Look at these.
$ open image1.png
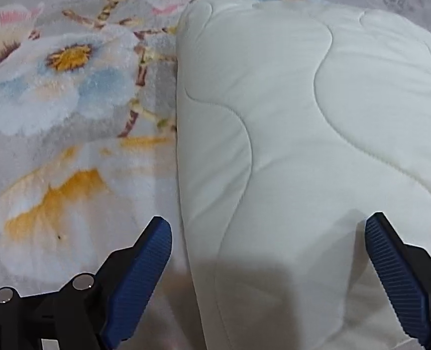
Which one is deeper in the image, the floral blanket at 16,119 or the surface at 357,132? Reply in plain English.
From the camera's viewpoint, the farther of the surface at 357,132 and the floral blanket at 16,119 is the floral blanket at 16,119.
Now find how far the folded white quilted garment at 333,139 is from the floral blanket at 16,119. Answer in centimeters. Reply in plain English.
The direct distance between the floral blanket at 16,119 and the folded white quilted garment at 333,139 works out to 31.1 cm.
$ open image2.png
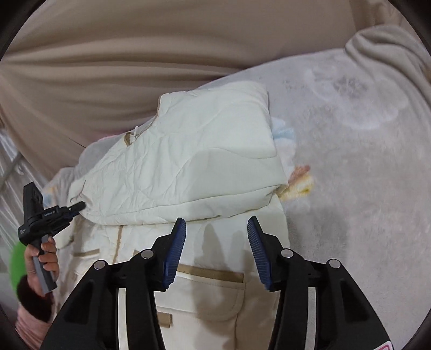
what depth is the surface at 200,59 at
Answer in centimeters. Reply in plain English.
The range from the camera to the surface at 200,59 is 29.5 cm.
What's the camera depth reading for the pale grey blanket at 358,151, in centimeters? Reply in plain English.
The z-distance from the camera to the pale grey blanket at 358,151 is 14.6 cm.
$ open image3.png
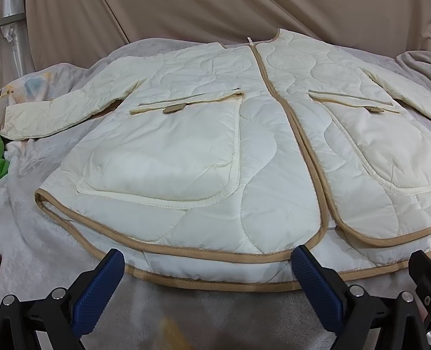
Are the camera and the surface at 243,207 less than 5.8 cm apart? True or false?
false
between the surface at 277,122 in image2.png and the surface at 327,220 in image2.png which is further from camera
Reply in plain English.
When the surface at 277,122 in image2.png and the surface at 327,220 in image2.png are compared by camera distance, the farther is the surface at 277,122 in image2.png.
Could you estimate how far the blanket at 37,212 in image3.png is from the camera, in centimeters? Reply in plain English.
The blanket at 37,212 in image3.png has a depth from the camera of 16.4 cm.
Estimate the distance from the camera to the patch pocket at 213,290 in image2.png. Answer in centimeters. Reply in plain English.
Along the camera's viewing axis, the patch pocket at 213,290 in image2.png is 14.0 cm out.
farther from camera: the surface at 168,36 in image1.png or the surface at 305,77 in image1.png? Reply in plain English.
In terms of distance to the camera, between the surface at 168,36 in image1.png and the surface at 305,77 in image1.png the larger belongs to the surface at 168,36 in image1.png.
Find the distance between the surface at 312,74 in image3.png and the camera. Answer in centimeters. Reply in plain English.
The surface at 312,74 in image3.png lies at roughly 33.1 cm from the camera.
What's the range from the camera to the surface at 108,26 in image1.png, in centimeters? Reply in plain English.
From the lens, the surface at 108,26 in image1.png is about 38.2 cm away.
